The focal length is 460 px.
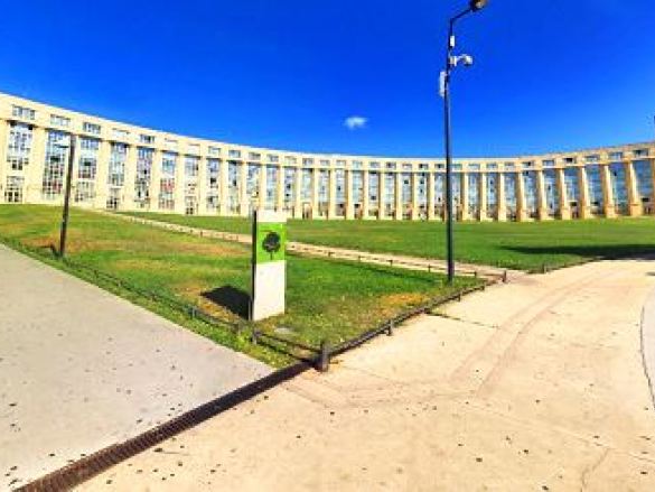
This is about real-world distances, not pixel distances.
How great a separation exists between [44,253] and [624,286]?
20.1 meters

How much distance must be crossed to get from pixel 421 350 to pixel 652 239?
108ft

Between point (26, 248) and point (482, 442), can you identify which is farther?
point (26, 248)

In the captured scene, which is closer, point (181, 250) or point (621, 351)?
point (621, 351)

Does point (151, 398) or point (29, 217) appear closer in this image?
point (151, 398)

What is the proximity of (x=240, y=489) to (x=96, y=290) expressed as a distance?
899cm

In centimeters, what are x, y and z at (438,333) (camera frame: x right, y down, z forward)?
(190, 149, 770)

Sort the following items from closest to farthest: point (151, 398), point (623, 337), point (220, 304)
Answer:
point (151, 398) < point (623, 337) < point (220, 304)

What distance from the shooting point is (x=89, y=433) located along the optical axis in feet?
13.8

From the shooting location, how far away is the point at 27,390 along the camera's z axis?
5091 mm

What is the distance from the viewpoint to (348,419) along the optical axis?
14.7ft

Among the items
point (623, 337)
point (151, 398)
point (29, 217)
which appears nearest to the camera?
point (151, 398)

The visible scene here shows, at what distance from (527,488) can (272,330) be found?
5109 mm

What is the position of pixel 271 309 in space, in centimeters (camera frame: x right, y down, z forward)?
(-106, 123, 880)

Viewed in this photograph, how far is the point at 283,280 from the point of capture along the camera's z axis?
902 centimetres

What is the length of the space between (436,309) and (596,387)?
4210 mm

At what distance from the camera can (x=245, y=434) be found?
4.17 meters

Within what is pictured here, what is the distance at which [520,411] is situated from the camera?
15.4ft

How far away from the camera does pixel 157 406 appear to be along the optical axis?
188 inches

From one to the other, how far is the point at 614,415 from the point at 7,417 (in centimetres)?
601

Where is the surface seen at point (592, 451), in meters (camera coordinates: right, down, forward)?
(2.30, 1.78, 3.88)

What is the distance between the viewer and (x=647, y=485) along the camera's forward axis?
3.36 metres

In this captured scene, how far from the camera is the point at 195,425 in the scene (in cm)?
436
